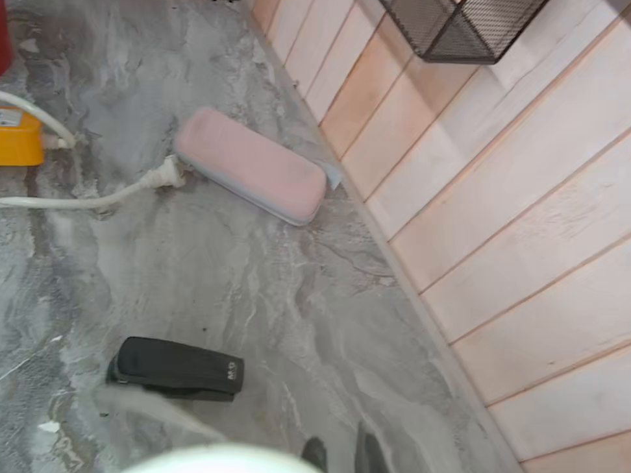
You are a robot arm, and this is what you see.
Which side of the black stapler do I nudge, right or left, so it ends up farther from the middle of the image?
[a] left [b] right

b

Of the two sideways gaps around the black stapler, is the gap to the left border the smaller one?
[a] yes [b] no

a

